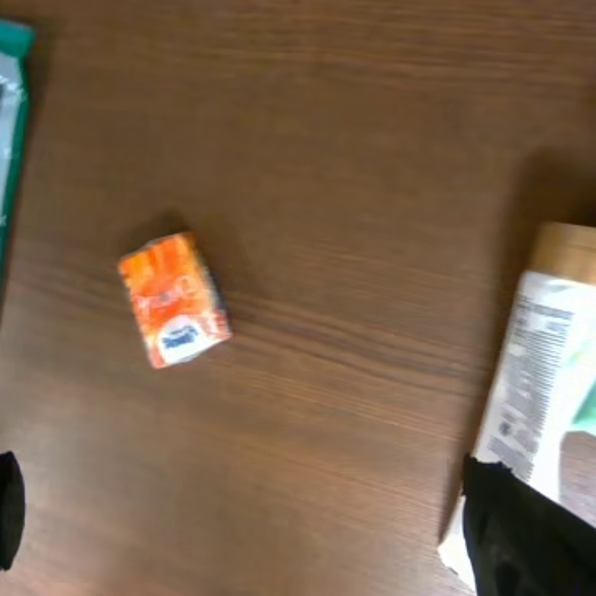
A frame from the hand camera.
### What would the orange tissue pack at <181, 320> measure tip to tip? Report lengths in m. Number only.
0.077

### Looking at the picture, what's the actual width of the orange tissue pack at <181, 320>? Report lengths in m. Number only.
0.054

### If I'm looking through this camera, how far away is the orange tissue pack at <181, 320>? Report lengths in m. Number only.
0.339

